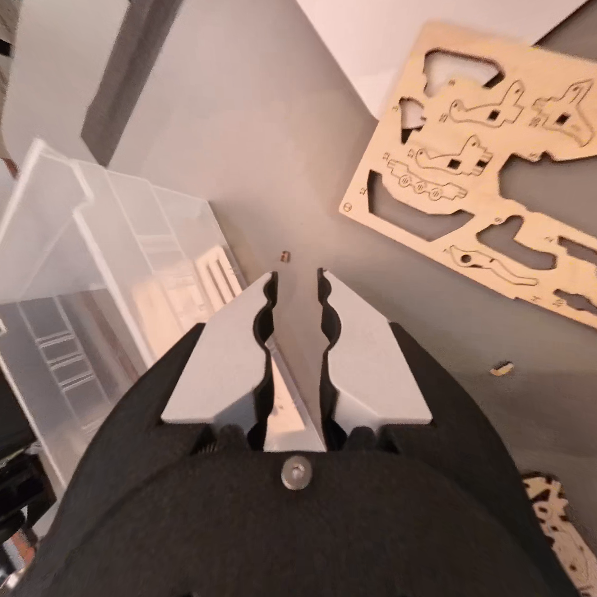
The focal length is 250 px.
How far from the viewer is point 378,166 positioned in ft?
0.451

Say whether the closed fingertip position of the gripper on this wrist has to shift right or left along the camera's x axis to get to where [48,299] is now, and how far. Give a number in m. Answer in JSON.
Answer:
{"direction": "left", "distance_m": 0.242}

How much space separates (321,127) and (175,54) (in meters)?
0.135

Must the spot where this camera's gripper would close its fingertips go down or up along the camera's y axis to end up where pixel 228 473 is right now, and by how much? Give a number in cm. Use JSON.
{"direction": "down", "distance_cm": 5.0}

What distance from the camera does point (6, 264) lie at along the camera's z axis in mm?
168

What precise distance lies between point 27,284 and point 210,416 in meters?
0.248

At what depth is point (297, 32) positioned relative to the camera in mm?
147

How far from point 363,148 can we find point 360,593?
0.172 metres

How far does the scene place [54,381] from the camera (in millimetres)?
224

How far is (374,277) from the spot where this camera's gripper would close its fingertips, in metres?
0.049

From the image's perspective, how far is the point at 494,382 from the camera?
144mm

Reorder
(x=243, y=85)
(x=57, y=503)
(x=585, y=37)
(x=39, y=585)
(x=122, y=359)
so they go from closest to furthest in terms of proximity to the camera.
1. (x=39, y=585)
2. (x=585, y=37)
3. (x=243, y=85)
4. (x=122, y=359)
5. (x=57, y=503)

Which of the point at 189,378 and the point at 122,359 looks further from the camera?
the point at 122,359

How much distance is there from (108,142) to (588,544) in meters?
0.462

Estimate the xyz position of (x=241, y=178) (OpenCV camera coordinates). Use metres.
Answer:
(-0.043, -0.089, 0.186)

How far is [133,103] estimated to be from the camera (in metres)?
0.216

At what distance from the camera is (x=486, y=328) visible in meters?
0.139

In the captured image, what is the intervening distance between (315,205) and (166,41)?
0.564 feet

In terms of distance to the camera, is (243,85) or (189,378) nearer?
(189,378)

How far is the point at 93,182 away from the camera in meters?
0.118

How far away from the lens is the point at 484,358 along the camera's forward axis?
0.143 m

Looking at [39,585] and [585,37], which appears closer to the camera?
[39,585]

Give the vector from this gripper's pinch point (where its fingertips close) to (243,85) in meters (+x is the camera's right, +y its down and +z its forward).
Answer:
(-0.037, -0.128, 0.017)

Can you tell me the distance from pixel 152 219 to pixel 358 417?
0.484ft

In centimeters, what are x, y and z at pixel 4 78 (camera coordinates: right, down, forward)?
(-189.8, -141.9, 161.5)

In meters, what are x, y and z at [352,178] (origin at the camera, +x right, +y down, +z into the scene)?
(0.033, -0.073, 0.152)

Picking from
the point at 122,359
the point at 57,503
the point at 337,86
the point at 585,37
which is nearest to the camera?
the point at 585,37
